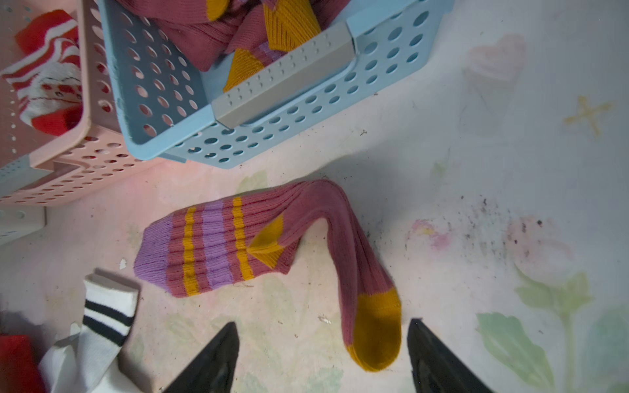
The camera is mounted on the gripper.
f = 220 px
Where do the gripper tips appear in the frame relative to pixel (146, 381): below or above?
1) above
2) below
1
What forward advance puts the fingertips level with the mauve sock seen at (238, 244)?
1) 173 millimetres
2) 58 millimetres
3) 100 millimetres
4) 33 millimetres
3
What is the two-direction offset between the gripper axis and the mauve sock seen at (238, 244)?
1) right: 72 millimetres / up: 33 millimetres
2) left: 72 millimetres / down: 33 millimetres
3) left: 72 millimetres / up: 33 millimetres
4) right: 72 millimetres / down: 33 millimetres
2
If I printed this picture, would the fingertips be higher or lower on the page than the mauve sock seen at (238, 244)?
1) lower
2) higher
1
